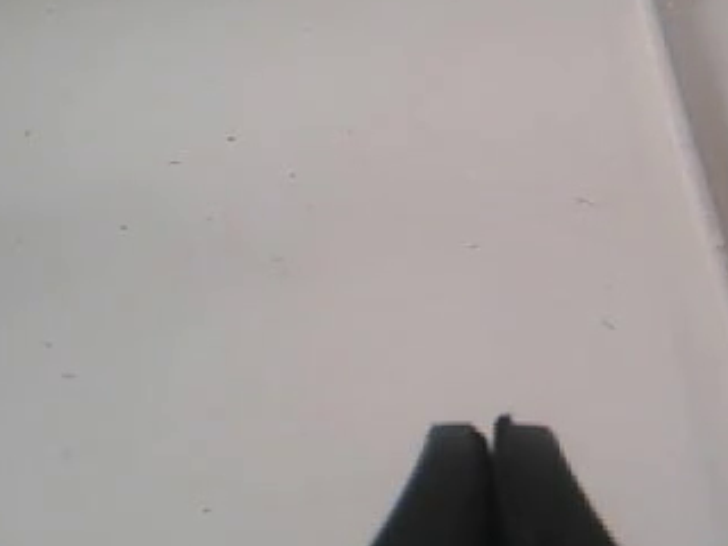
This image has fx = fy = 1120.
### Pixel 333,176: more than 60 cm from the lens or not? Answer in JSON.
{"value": false}

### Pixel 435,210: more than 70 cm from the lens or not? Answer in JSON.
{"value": false}

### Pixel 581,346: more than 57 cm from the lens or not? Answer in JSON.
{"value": false}

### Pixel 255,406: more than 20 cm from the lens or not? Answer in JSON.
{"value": true}

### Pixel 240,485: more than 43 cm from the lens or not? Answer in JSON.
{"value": false}

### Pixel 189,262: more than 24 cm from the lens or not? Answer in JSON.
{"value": true}

